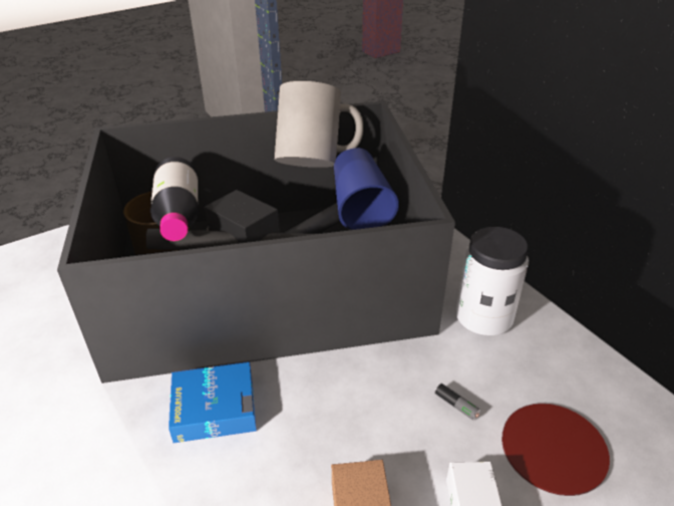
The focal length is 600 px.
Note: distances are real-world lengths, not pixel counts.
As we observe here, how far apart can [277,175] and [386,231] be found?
32.1 cm

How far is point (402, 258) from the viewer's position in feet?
2.134

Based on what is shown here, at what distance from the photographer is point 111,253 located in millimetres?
781

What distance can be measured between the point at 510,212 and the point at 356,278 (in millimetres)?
656

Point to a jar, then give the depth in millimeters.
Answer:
(491, 280), 677 millimeters

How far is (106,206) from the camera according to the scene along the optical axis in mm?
785

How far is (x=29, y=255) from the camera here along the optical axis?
0.866 meters

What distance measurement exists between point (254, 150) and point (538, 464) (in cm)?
54.6

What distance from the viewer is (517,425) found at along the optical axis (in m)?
0.633

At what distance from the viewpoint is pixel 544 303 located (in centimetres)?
78.0

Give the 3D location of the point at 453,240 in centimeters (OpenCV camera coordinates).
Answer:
(17.1, -1.8, 88.5)

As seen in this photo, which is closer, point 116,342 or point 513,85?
point 116,342

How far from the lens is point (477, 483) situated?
0.551 metres

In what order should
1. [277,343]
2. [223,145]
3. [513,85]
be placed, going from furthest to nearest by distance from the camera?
[513,85] > [223,145] > [277,343]

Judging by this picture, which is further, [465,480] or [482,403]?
[482,403]

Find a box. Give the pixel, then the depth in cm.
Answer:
[212,403], 62.8 cm

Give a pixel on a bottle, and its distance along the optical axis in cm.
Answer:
(175, 197), 70.5 cm

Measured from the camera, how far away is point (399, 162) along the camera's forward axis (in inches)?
31.28

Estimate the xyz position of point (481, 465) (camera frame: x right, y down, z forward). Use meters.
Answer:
(0.135, 0.198, 0.565)

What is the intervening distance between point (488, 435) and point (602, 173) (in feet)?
1.832
